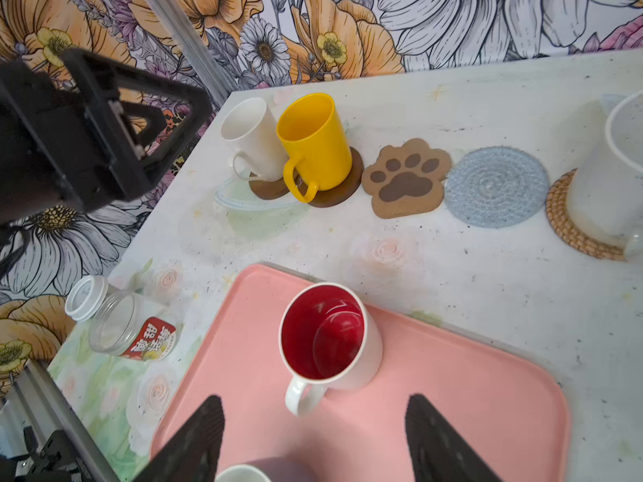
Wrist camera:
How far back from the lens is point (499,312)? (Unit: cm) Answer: about 26.8 cm
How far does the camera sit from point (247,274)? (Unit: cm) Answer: about 40.1 cm
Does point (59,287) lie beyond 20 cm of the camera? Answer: yes
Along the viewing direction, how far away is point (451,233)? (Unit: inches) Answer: about 12.8 in
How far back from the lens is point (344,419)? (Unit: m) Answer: about 0.268 m
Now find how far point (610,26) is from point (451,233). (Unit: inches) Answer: about 12.9 in
